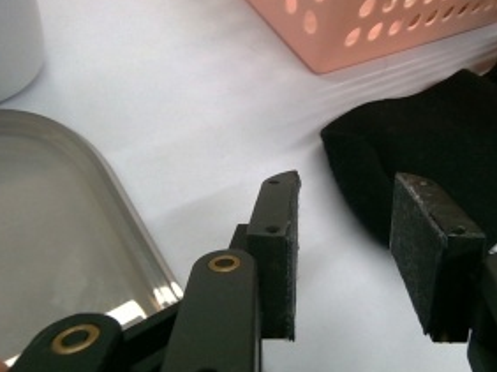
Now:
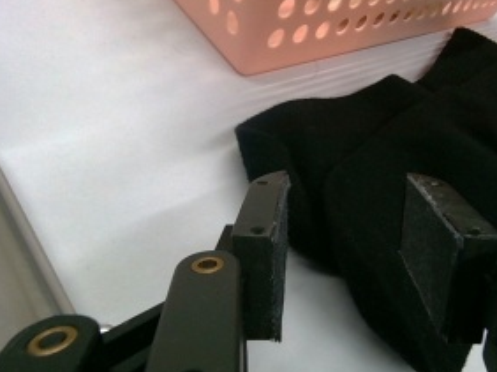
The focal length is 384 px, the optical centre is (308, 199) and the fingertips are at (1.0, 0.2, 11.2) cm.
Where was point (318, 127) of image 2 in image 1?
[397, 127]
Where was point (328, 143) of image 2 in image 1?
[406, 142]
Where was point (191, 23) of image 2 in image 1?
[263, 22]
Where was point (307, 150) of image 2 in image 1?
[388, 150]
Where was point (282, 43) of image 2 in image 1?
[357, 41]
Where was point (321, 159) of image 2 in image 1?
[404, 158]
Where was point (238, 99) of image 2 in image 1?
[315, 98]
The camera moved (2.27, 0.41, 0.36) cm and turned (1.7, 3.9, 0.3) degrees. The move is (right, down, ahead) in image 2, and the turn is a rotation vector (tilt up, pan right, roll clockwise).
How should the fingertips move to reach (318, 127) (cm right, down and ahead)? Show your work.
In image 1: (397, 127)
Lens distortion: small
Corrected for the turn = (397, 127) rotated by (-1.7, -3.9, -0.3) degrees = (369, 139)
Disparity in x = 369 - 318 = 51 px
Pixels from centre = 369 - 308 = 61 px
Depth = (focal length × move right - pixels from centre × move ahead) / disparity = (384 × 2.27 - 61 × 0.36) / 51 = (871.68 - 21.96) / 51 = 849.72 / 51 = 16.7 cm
Right of the camera = (x - centre x) × depth / focal length = (318 - 308) × 16.7 / 384 = 0.4 cm
Down from the camera = (y - centre y) × depth / focal length = (127 - 199) × 16.7 / 384 = -3.1 cm
From the fingertips = (right, down, depth) - fingertips = (0.4, -3.1, 16.7) - (1.0, 0.2, 11.2) = (-0.6, -3.3, 5.5) cm
Between the fingers? no
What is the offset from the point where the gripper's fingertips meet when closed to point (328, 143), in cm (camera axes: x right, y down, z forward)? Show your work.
In image 1: (406, 142)
Lens distortion: small
Corrected for the turn = (406, 142) rotated by (-1.7, -3.9, -0.3) degrees = (378, 154)
Disparity in x = 378 - 328 = 50 px
Pixels from centre = 378 - 308 = 70 px
Depth = (focal length × move right - pixels from centre × move ahead) / disparity = (384 × 2.27 - 70 × 0.36) / 50 = (871.68 - 25.2) / 50 = 846.48 / 50 = 16.9 cm
Right of the camera = (x - centre x) × depth / focal length = (328 - 308) × 16.9 / 384 = 0.9 cm
Down from the camera = (y - centre y) × depth / focal length = (143 - 199) × 16.9 / 384 = -2.5 cm
From the fingertips = (right, down, depth) - fingertips = (0.9, -2.5, 16.9) - (1.0, 0.2, 11.2) = (-0.1, -2.7, 5.7) cm
Between the fingers? no
